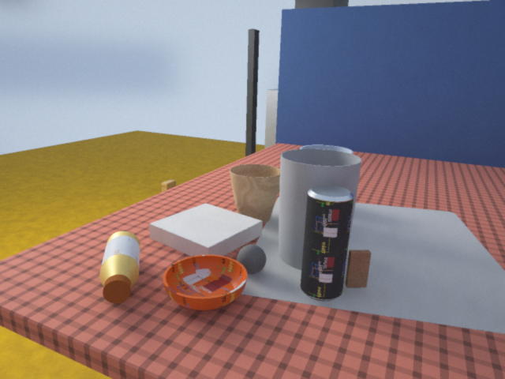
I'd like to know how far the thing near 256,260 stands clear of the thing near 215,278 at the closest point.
0.4 inches
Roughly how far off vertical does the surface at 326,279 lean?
0°
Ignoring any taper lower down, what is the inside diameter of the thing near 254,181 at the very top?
3.7 inches
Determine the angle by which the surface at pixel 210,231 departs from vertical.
90°
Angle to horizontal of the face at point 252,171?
82°
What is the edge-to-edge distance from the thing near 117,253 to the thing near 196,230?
2.0 inches
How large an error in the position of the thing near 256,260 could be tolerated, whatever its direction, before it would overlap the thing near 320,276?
2.0 inches
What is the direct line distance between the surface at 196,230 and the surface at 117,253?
5.5 inches
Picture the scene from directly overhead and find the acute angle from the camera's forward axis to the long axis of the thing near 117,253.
16°
